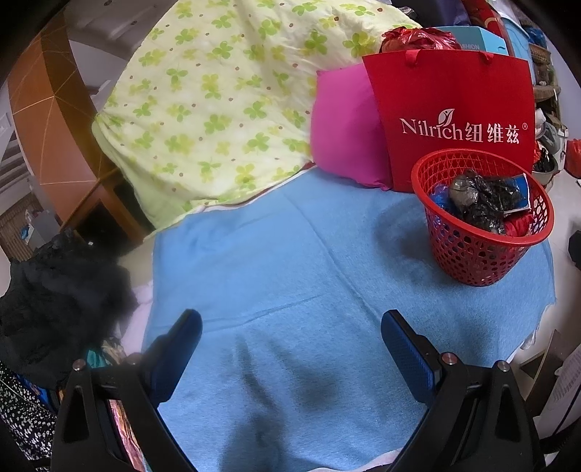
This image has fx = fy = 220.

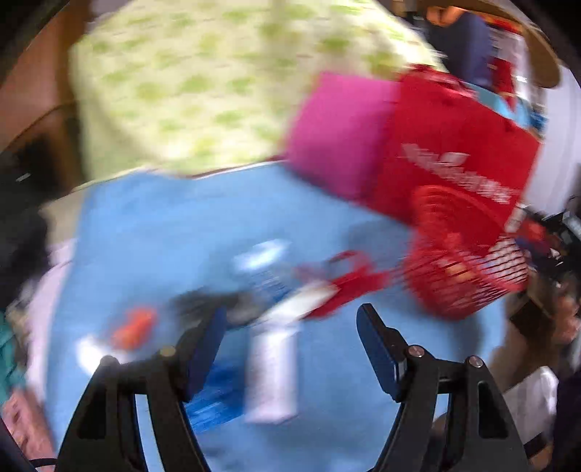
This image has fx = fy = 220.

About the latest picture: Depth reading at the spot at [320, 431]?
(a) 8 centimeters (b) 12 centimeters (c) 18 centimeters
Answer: (c) 18 centimeters
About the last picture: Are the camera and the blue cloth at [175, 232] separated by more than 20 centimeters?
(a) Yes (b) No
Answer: (a) Yes
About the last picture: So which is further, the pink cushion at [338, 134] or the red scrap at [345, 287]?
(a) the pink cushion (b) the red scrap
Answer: (a) the pink cushion
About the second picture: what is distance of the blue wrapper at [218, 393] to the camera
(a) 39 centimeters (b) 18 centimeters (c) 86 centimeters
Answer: (b) 18 centimeters
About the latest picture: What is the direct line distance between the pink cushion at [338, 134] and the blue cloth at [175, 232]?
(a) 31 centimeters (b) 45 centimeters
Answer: (b) 45 centimeters
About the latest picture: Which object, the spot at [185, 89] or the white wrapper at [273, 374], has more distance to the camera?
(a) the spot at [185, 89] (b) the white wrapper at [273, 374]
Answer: (a) the spot at [185, 89]
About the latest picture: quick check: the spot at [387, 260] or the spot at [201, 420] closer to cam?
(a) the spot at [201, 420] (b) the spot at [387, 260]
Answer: (a) the spot at [201, 420]
